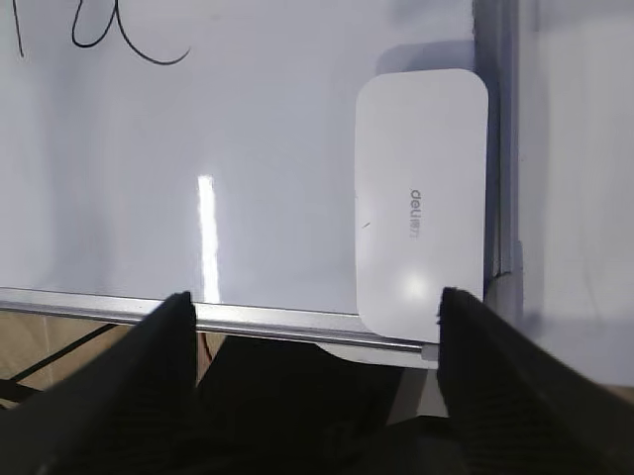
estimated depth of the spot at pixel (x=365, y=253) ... 24 centimeters
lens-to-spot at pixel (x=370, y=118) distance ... 24 centimeters
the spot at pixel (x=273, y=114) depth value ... 29 centimeters
